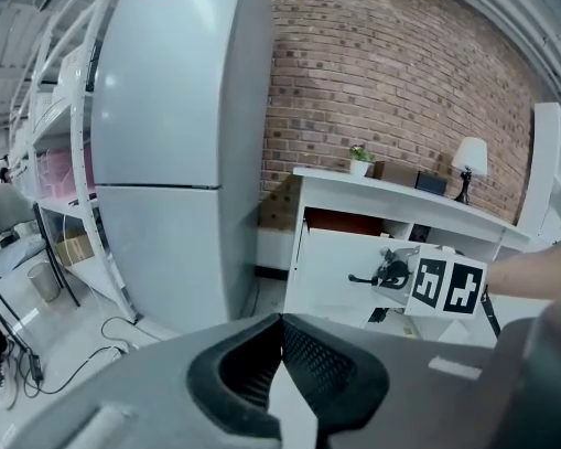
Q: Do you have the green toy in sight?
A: No
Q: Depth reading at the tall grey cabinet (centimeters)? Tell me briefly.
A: From where the picture was taken, the tall grey cabinet is about 34.0 centimetres away.
